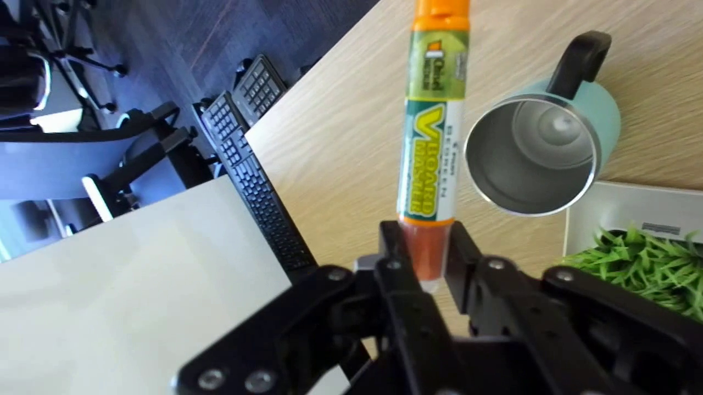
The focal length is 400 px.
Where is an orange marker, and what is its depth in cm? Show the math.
Location: (435, 92)
Edge pixels: (403, 142), (459, 146)
Size in the image = √((459 - 403)² + (146 - 142)²) = 56 px
True size ≈ 2.0 cm
Distance = focal length × true size / size in the image = 400 × 2.0 / 56 = 14.3 cm
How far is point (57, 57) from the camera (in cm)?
237.1
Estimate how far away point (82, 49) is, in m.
2.442
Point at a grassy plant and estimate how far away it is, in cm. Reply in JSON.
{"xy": [648, 264], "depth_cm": 29.9}
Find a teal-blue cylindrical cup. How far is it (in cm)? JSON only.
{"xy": [542, 137], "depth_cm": 37.7}
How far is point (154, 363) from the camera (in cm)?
68.2
